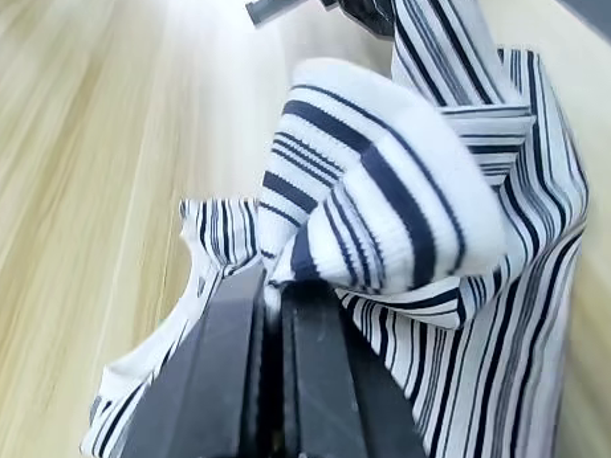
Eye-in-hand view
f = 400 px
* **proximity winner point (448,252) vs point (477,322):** point (448,252)
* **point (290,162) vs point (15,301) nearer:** point (290,162)
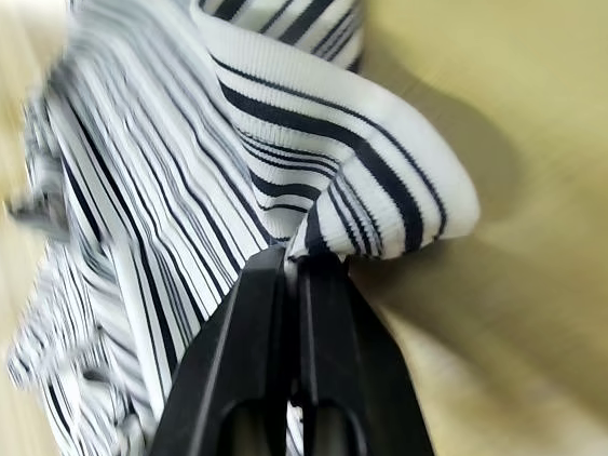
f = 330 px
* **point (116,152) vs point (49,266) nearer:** point (116,152)
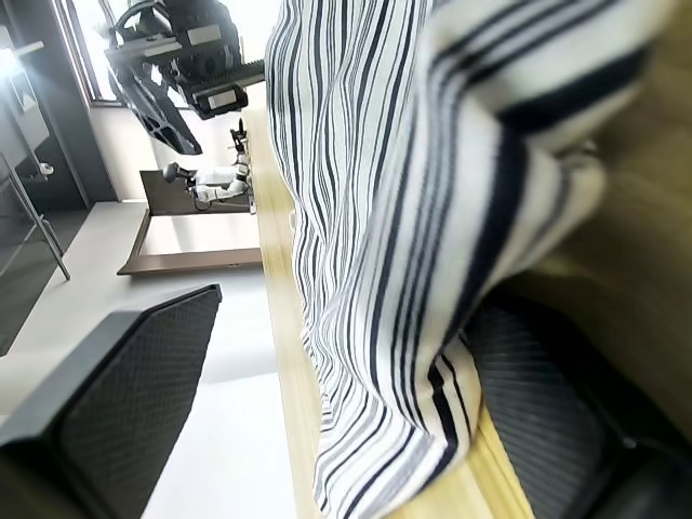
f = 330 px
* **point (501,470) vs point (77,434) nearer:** point (77,434)
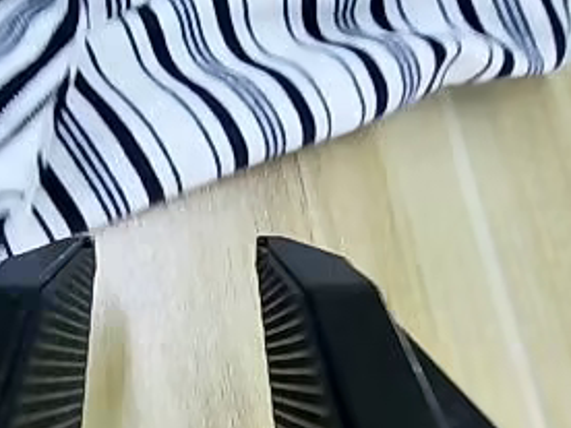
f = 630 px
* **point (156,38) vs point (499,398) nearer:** point (156,38)
